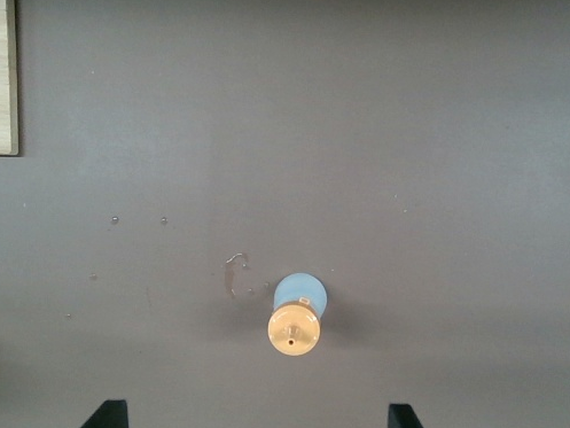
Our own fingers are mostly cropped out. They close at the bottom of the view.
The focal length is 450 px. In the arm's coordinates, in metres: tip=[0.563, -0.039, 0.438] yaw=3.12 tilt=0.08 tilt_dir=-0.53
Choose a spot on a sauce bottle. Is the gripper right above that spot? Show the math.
Sauce bottle: at (296, 317)
Going straight down, the gripper lands at: (303, 270)
Error right in the picture ~ -0.002 m
Error up in the picture ~ -0.028 m
Picture right, in the arm's axes = (cos(yaw), sin(yaw)) = (cos(3.12), sin(3.12)) = (-1.000, 0.022)
Picture up, in the arm's axes = (-sin(yaw), cos(yaw)) = (-0.022, -1.000)
Move = error right * picture right + error up * picture up = -0.002 * (-1.000, 0.022) + (-0.028) * (-0.022, -1.000) = (0.003, 0.028) m
Goal = tip + move = (0.563, -0.039) + (0.003, 0.028) = (0.566, -0.011) m
Distance to move = sqrt(0.003**2 + 0.028**2) = 0.028 m
Lined up (within 0.02 m)? 0.028 >= 0.02, so no
